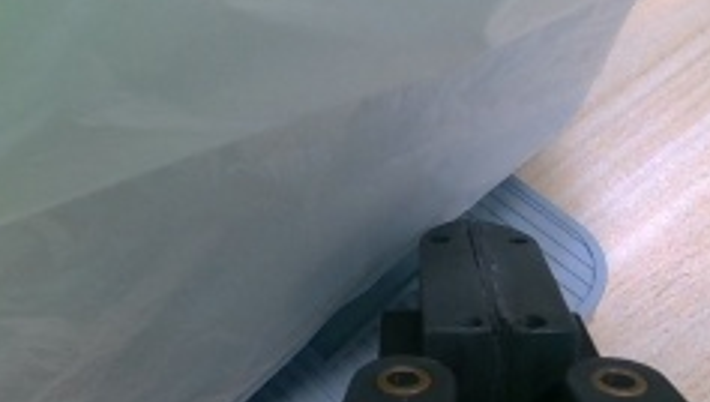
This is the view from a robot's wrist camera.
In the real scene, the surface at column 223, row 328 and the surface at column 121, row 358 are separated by 1.3 centimeters, point to point.
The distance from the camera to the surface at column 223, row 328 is 8.3 centimeters.
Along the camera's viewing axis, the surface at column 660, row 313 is 11.7 centimeters out.
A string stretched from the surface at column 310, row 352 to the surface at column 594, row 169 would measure 8.0 centimeters.
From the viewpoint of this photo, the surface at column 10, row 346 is 6.3 centimeters away.
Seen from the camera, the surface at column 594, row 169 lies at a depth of 14.4 centimeters.
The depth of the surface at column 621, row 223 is 13.2 centimeters.
